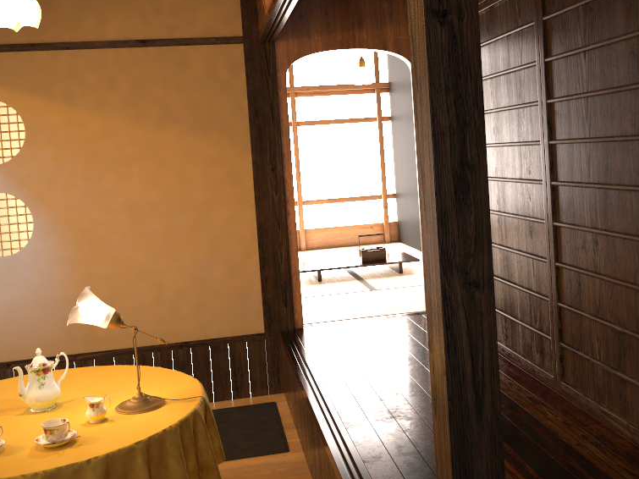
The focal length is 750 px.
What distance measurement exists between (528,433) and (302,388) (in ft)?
4.35

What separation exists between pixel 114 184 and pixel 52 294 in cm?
83

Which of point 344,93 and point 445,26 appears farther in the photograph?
point 344,93

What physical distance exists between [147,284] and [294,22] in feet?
6.73

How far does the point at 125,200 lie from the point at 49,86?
883mm

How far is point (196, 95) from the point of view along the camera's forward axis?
200 inches

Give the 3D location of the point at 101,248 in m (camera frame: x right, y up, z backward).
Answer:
(-1.44, -0.05, -5.09)

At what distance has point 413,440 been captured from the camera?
3180 mm

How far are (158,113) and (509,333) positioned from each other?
268 centimetres

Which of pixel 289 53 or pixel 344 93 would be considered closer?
pixel 289 53

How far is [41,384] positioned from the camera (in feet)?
10.3

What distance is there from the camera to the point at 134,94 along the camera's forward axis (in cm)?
502

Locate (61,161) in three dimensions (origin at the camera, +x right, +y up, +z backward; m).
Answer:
(-1.69, 0.52, -4.99)

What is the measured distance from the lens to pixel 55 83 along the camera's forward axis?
16.2 ft

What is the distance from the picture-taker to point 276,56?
16.8ft

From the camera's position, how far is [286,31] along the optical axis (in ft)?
16.8

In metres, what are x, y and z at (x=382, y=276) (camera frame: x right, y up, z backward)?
(0.60, -0.35, -7.23)

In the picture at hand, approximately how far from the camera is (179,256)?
17.0 ft

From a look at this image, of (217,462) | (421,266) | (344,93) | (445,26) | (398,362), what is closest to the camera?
(445,26)

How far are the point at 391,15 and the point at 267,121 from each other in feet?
3.80

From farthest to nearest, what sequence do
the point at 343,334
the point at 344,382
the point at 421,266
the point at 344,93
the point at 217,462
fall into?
the point at 344,93 > the point at 421,266 > the point at 343,334 > the point at 344,382 > the point at 217,462

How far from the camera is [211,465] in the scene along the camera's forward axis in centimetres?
307

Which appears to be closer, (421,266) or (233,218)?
(233,218)
